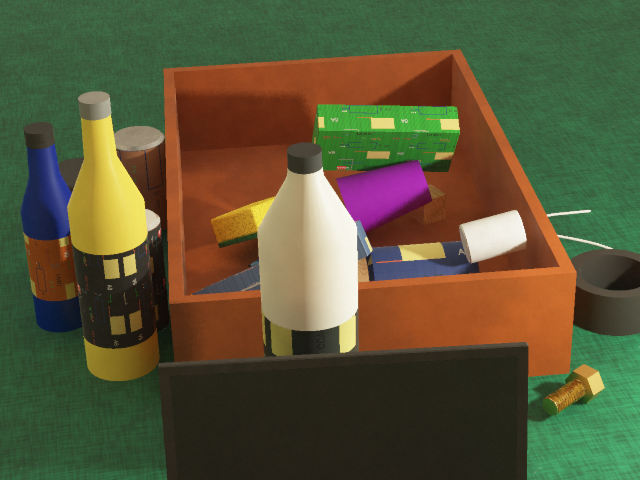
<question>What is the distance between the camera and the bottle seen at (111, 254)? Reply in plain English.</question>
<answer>Close to 4.6 feet.</answer>
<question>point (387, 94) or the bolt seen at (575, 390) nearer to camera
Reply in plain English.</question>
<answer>The bolt seen at (575, 390), it seems.</answer>
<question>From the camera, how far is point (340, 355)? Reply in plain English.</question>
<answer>3.8 feet from the camera.</answer>
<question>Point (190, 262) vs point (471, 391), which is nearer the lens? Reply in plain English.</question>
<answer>Point (471, 391) is nearer.</answer>
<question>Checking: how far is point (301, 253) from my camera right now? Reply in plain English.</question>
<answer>About 4.0 feet from the camera.</answer>
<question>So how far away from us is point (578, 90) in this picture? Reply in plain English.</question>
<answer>Estimated at 6.9 feet.</answer>
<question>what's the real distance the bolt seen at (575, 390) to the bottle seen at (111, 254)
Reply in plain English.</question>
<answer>1.6 feet or so.</answer>
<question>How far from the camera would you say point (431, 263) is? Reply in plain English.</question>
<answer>4.9 feet, roughly.</answer>
